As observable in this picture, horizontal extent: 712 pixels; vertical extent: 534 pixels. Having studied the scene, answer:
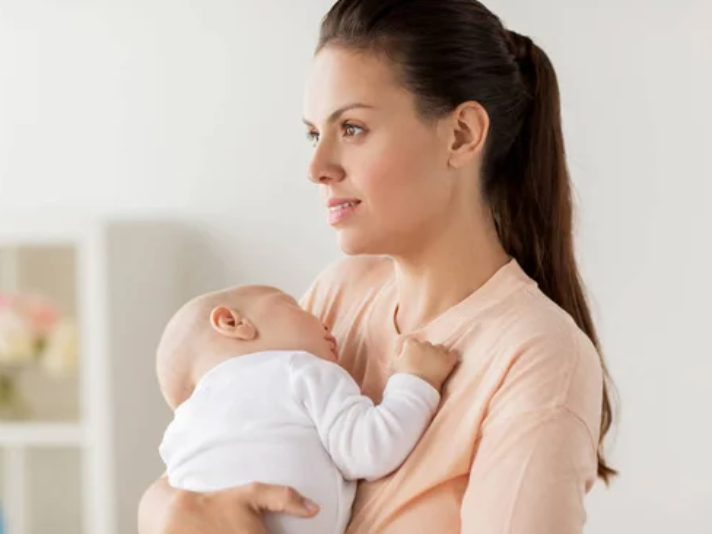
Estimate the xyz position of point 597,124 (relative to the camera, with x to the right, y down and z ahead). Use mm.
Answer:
(545, -321, 2886)

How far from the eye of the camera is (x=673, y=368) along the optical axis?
285 centimetres

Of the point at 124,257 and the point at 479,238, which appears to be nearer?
the point at 479,238

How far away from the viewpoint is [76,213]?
3476 mm

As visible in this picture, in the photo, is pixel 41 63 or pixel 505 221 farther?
pixel 41 63

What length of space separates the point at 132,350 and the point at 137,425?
185mm

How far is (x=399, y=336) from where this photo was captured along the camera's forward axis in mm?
1534

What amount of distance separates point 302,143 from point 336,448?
5.91 ft

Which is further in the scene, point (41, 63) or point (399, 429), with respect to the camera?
point (41, 63)

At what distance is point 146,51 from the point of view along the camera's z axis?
3363 millimetres

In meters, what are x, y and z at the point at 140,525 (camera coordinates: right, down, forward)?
(-0.27, 0.32, 1.57)

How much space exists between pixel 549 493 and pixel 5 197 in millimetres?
2600

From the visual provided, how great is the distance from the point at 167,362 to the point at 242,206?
1643 millimetres

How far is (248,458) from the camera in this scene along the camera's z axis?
1.48 metres

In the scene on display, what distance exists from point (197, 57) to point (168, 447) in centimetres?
189

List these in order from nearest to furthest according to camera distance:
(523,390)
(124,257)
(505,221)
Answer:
(523,390) → (505,221) → (124,257)

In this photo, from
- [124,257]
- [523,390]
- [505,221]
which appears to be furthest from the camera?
[124,257]

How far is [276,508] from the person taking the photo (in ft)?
4.68

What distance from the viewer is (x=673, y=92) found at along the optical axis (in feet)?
9.32

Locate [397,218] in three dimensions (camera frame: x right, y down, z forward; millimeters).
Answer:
(48, -56, 1474)

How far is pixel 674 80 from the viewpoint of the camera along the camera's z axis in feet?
9.31

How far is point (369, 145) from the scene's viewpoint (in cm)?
146

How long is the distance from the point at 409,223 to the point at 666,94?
5.02 feet
